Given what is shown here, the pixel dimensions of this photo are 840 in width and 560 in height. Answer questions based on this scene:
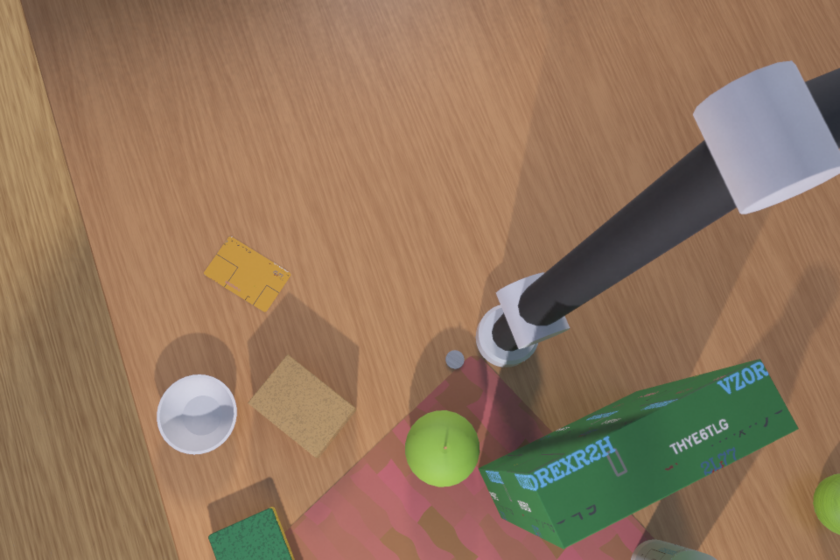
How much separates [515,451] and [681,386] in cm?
22.4

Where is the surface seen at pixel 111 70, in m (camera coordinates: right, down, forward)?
(-0.373, -0.253, 0.972)

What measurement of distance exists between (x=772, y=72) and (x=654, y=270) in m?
0.590

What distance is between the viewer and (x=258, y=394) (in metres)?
0.852

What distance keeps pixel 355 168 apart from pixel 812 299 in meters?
0.563

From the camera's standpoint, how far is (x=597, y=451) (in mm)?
595

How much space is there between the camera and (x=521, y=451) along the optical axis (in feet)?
2.762

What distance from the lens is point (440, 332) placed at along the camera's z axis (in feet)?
3.025

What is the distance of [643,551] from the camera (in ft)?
2.796

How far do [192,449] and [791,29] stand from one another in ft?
2.928

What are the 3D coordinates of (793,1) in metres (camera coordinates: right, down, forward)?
(0.481, -0.360, 1.037)

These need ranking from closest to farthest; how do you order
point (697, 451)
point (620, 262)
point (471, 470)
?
1. point (620, 262)
2. point (697, 451)
3. point (471, 470)

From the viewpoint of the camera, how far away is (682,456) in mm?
597

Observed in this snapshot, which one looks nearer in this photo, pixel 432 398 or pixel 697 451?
pixel 697 451

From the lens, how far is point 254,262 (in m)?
0.929

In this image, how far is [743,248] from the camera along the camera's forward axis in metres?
0.961

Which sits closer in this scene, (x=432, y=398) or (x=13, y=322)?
(x=432, y=398)
